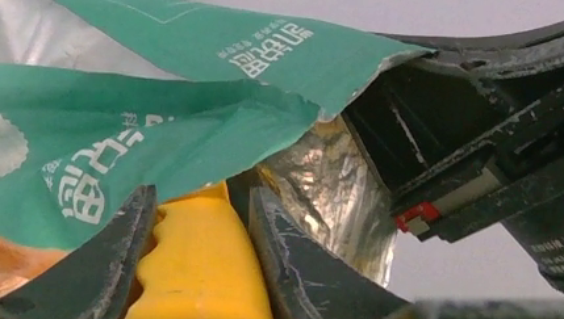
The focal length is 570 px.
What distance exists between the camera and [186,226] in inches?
4.51

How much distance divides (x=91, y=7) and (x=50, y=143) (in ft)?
0.223

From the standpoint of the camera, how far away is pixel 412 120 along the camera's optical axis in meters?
0.238

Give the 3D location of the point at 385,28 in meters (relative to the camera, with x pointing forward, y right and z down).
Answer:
(0.767, 0.136, -0.176)

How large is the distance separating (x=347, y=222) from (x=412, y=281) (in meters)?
0.581

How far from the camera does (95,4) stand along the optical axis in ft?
0.815

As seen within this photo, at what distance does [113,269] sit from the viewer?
0.284ft

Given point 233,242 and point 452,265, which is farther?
point 452,265

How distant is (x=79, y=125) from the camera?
0.220m

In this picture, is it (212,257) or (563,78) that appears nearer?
(212,257)

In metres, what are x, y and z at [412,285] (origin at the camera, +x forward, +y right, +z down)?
(0.788, 0.170, 0.167)

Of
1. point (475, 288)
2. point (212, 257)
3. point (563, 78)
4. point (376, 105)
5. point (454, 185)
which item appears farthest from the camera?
point (475, 288)

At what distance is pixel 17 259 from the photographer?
0.693ft

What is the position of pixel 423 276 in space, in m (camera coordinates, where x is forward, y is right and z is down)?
(0.782, 0.184, 0.153)

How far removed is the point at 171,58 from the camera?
221mm

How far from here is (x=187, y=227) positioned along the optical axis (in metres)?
0.113

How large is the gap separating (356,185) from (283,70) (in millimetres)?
61

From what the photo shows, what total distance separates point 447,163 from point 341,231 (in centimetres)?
5.1

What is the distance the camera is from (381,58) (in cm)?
22.1

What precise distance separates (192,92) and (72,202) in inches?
2.38

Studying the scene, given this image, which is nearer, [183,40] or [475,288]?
[183,40]

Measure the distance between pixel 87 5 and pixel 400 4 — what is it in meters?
0.578

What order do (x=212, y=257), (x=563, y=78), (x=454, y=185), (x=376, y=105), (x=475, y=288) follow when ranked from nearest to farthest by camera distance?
(x=212, y=257), (x=563, y=78), (x=454, y=185), (x=376, y=105), (x=475, y=288)
